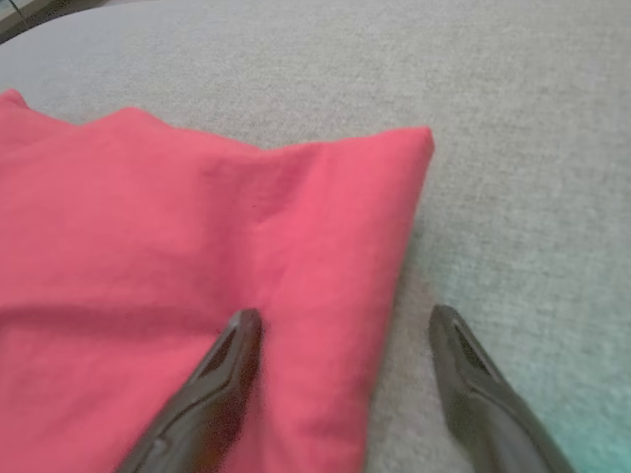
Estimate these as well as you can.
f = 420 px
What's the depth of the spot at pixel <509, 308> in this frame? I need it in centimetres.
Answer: About 8.9 centimetres
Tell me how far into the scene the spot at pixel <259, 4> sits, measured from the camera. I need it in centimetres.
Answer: About 27.1 centimetres
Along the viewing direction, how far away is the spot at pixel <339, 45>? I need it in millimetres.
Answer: About 201 millimetres
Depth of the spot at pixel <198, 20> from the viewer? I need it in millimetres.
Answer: About 281 millimetres
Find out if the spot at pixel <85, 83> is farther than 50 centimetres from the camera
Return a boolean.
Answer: False
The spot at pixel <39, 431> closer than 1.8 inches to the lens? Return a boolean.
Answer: False
